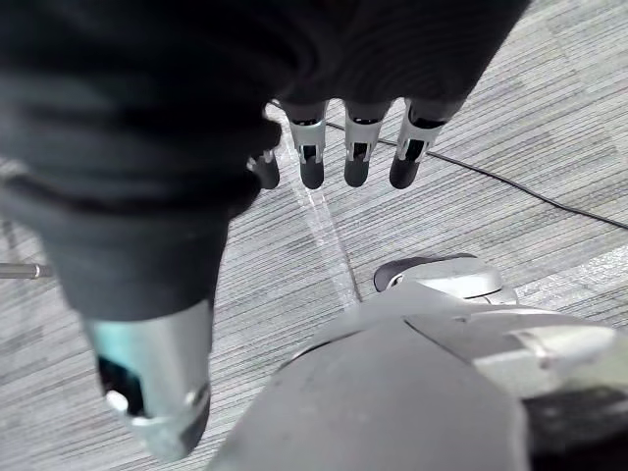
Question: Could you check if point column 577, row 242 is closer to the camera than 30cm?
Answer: No

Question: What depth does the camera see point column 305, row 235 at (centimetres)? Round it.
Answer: 62cm

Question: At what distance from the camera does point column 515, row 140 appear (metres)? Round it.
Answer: 0.54m

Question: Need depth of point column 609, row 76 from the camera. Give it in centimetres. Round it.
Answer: 51cm

